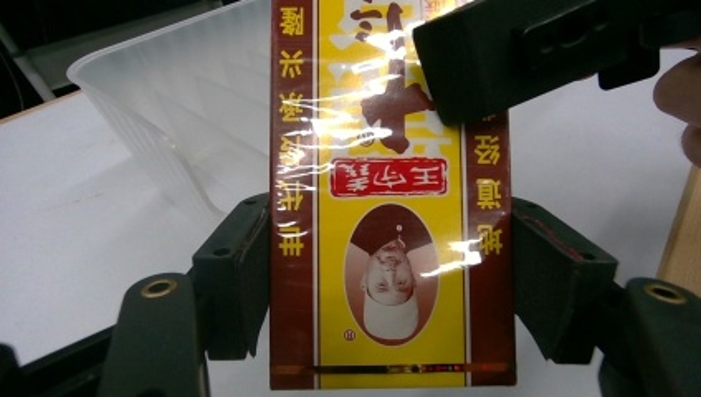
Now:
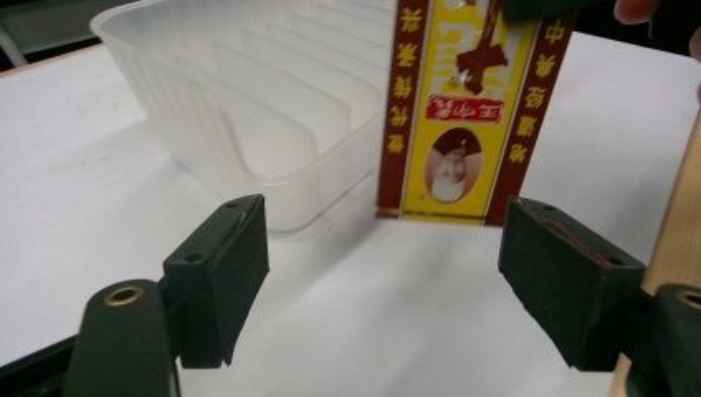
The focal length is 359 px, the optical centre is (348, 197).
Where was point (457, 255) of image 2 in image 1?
hidden
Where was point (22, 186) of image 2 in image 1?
[19, 226]
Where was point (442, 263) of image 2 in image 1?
hidden
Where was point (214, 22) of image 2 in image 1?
[194, 57]
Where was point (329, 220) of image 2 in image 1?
hidden
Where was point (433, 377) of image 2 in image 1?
out of view
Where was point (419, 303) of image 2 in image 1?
hidden
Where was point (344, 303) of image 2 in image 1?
hidden
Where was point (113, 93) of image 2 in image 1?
[111, 129]
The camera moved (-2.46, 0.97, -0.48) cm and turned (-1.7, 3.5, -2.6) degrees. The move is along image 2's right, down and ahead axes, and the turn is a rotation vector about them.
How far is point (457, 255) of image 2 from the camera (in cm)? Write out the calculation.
In image 1: hidden, so can't triangulate
Depth by eye ≈ 20.1 cm
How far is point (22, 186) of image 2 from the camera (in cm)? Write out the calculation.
In image 1: (19, 226)
Lens distortion: small
Without the rotation = (19, 226) rotated by (1.7, -3.5, 2.6) degrees = (-24, 200)
Disparity in x = -24 - 22 = -46 px
Pixels from centre = -24 - 348 = -372 px
Depth = (focal length · move right - pixels from centre · move ahead) / disparity = (359 · (-2.46) - (-372) · (-0.48)) / (-46) = (-883.14 - 178.56) / (-46) = -1061.7 / (-46) = 23.1 cm
